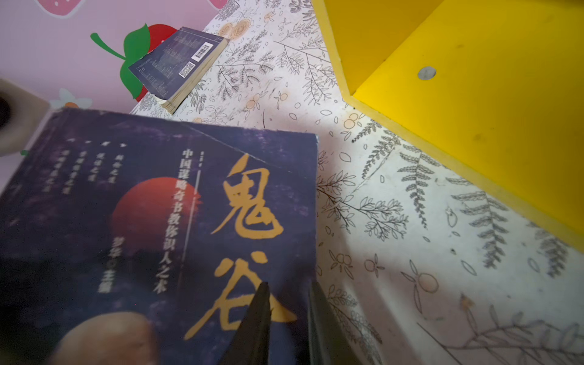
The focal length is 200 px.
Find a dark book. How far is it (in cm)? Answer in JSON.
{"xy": [173, 67], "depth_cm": 33.0}
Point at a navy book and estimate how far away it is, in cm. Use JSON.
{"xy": [153, 214], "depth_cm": 9.9}
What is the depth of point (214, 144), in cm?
11.5
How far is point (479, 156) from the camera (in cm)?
10.2
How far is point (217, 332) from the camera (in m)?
0.087
